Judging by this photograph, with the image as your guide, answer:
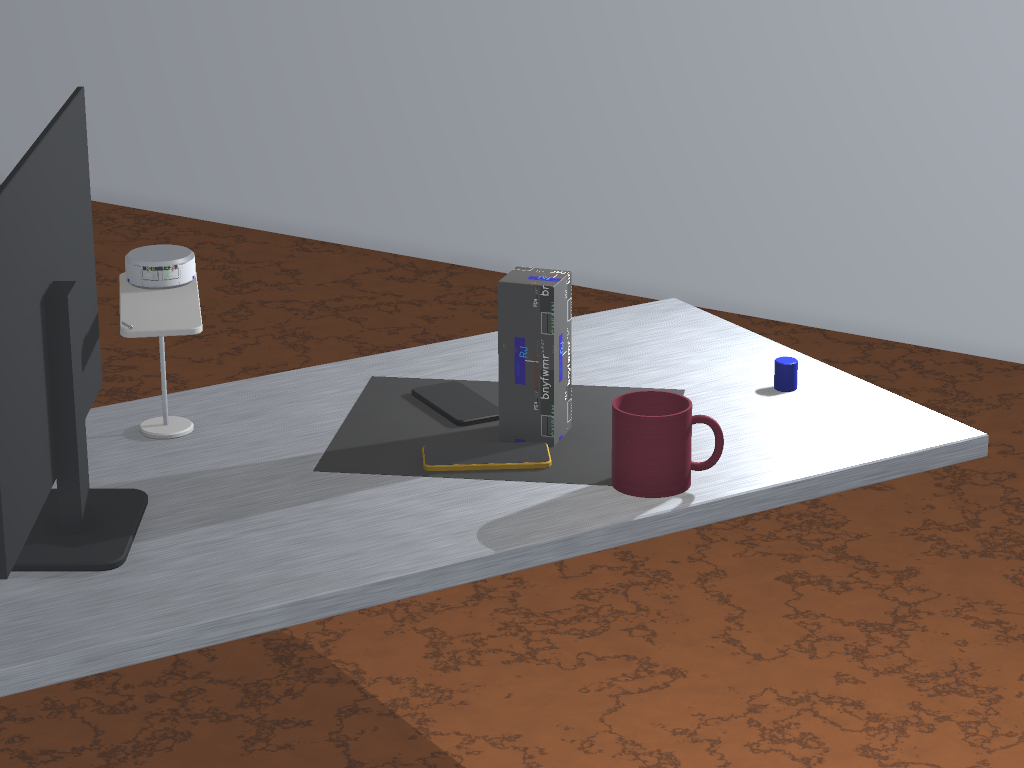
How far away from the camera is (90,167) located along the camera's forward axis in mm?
7048

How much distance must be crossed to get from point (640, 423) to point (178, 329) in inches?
21.47

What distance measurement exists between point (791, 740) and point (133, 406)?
129.8 centimetres

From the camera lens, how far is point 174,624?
2.575 meters

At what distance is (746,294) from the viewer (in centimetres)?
602.7

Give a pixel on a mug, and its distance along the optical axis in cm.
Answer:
[656, 443], 287.2 cm

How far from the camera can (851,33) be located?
5.692m

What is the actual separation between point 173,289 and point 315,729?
3.706 feet

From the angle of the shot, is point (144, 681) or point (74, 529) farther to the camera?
point (144, 681)

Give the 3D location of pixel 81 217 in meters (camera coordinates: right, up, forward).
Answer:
(-0.492, 0.190, 2.924)

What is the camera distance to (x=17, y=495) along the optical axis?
8.390 ft

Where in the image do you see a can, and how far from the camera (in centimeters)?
(160, 267), 308.4 centimeters

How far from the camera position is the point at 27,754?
3937 mm

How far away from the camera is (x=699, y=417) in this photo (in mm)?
2900

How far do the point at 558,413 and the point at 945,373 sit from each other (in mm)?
2729

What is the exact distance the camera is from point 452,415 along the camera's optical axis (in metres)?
3.136

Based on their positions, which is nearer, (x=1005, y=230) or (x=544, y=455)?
(x=544, y=455)

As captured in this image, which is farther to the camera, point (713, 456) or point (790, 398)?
point (790, 398)

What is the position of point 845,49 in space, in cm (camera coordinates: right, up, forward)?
(74.5, 74.7, 571.1)
